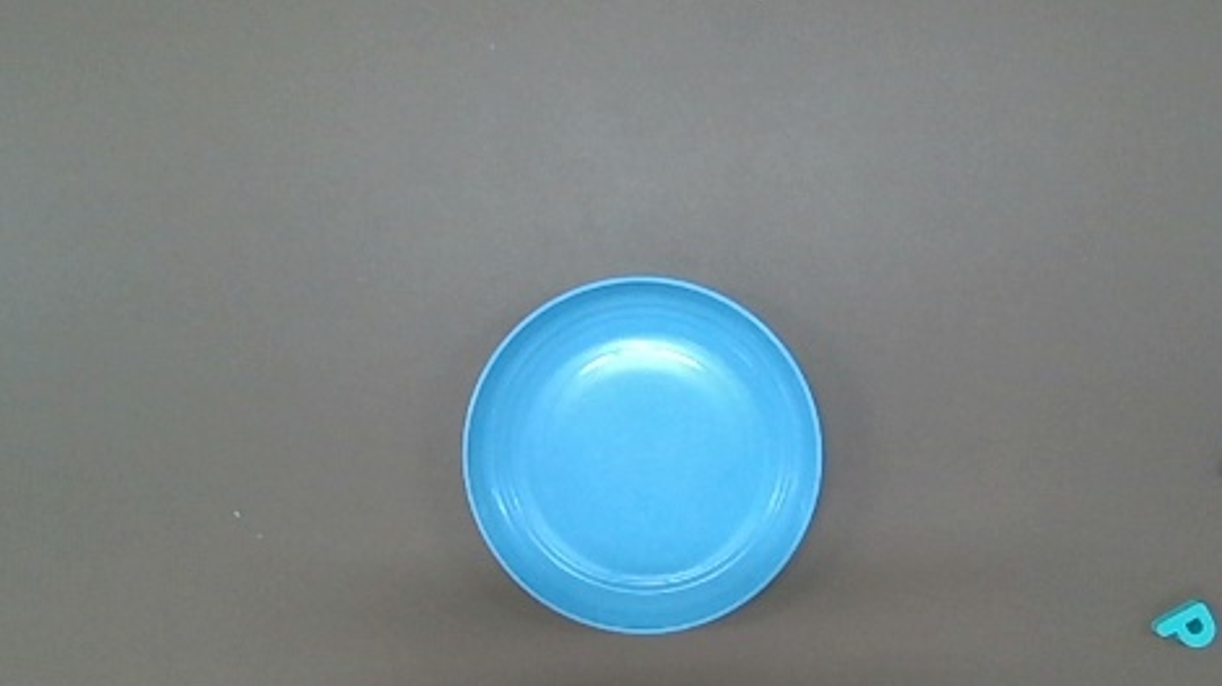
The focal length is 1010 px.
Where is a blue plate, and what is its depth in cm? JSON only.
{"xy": [646, 432], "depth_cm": 57.3}
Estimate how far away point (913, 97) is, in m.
0.555
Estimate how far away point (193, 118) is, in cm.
56.0
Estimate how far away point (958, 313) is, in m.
0.569
